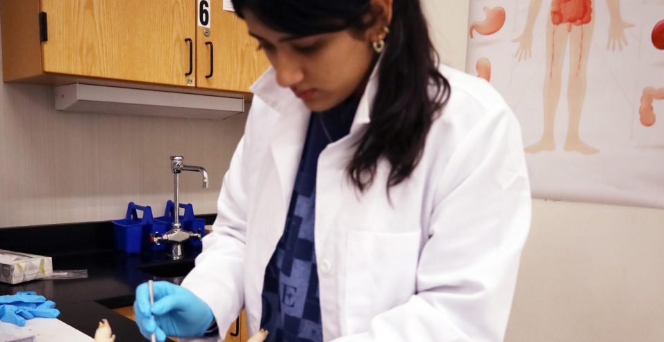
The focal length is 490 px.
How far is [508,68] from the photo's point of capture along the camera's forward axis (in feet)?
5.63

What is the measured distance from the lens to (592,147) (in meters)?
1.54

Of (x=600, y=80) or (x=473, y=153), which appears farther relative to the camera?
(x=600, y=80)

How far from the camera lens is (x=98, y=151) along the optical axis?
1.98m

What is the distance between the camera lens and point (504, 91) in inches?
67.8

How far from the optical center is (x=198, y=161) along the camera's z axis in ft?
7.52

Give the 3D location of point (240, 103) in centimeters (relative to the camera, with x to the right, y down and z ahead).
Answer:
(-40, -30, 214)

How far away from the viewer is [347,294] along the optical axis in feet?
2.52

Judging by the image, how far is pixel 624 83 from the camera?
4.82 ft

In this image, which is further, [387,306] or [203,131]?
[203,131]

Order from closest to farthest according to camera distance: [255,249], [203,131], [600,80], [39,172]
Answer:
[255,249]
[600,80]
[39,172]
[203,131]

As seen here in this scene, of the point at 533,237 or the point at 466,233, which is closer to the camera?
the point at 466,233

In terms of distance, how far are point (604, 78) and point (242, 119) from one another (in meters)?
1.57

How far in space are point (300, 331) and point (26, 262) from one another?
1.13m

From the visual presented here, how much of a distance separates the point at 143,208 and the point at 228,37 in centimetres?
80

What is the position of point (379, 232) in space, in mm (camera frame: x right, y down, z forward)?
(72, 95, 757)

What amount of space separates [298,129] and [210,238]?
357 millimetres

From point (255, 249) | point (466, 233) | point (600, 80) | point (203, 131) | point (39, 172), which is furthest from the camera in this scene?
point (203, 131)

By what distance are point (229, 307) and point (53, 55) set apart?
1.06 m

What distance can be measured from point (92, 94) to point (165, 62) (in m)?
0.28

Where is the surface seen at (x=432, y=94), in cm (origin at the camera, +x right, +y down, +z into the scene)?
(15, -12, 76)

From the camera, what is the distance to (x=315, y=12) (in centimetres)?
64

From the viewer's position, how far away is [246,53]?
6.48 ft
